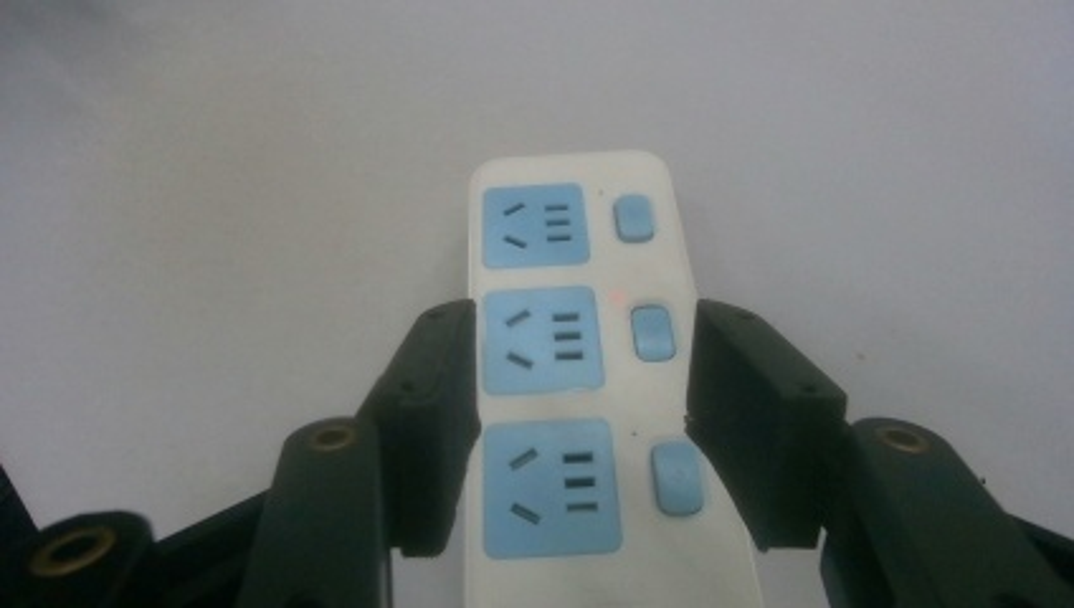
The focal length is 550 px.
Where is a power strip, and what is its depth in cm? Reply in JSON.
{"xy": [606, 528], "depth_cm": 13.4}
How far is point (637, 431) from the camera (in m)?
0.146
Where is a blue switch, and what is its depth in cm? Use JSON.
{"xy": [649, 320], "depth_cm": 16.2}
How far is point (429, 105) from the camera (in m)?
0.251
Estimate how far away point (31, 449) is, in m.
0.179
